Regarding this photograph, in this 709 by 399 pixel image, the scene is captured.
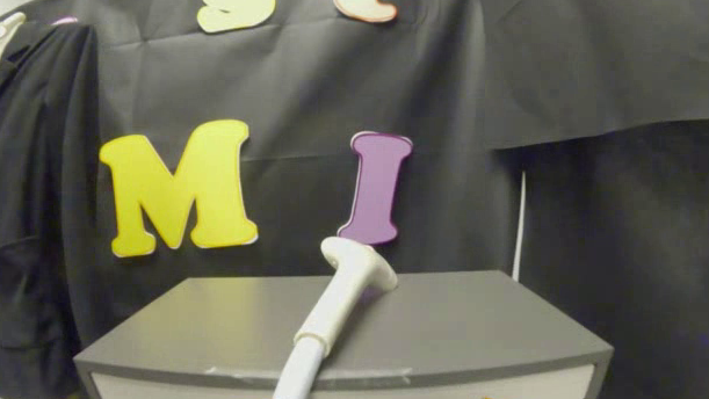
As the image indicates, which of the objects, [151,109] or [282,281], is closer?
[282,281]

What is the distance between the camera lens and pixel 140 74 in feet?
2.492

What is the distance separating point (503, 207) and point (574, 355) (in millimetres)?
575

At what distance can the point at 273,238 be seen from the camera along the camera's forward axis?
803 mm

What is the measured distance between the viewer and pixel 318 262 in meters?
0.813

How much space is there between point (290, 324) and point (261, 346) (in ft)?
0.181

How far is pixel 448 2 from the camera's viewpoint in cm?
80.1

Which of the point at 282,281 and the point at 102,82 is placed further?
the point at 102,82

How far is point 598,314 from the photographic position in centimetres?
50.5

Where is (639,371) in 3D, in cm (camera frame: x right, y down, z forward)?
(43.2, 27.7, 37.9)

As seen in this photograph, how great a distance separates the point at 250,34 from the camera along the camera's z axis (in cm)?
78.0

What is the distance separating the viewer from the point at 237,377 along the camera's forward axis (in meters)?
0.243

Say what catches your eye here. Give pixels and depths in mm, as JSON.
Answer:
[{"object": "steamer", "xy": [333, 319], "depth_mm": 299}, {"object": "cabinet", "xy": [445, 332], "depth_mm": 315}]

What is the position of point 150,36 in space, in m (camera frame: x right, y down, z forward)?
(-0.521, -0.505, 0.757)

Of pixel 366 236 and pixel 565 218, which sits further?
pixel 366 236

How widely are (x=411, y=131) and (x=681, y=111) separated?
57.2cm

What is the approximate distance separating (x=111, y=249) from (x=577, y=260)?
1013mm

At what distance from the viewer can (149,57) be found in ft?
2.493
